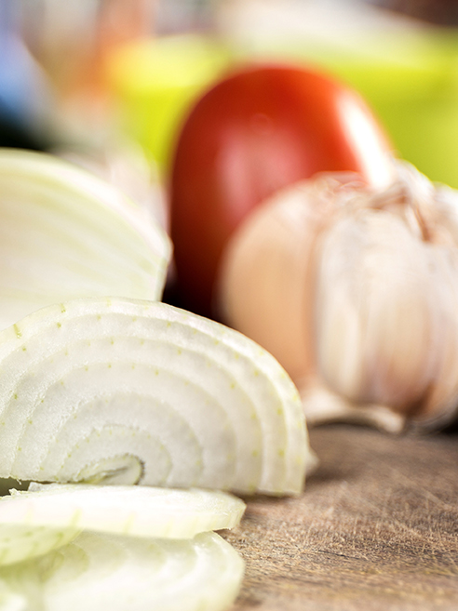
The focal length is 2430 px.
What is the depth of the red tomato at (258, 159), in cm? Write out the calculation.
Endpoints: (176, 286), (383, 130)
Actual size ≈ 5.4 cm
Size in the image = √((383 − 176)² + (286 − 130)²) = 259 px
Depth = focal length × actual size ÷ size in the image = 2430 × 5.4 ÷ 259 = 50.7 cm
